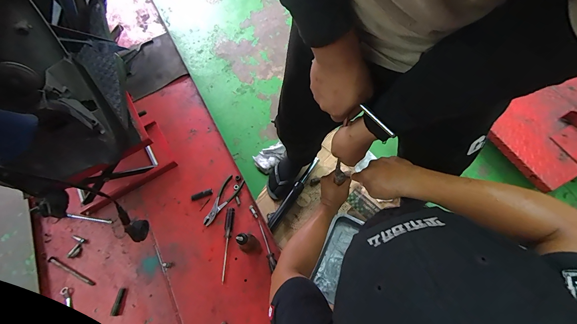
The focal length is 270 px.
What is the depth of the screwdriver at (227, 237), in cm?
89.8
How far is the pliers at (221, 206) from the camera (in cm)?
96.3
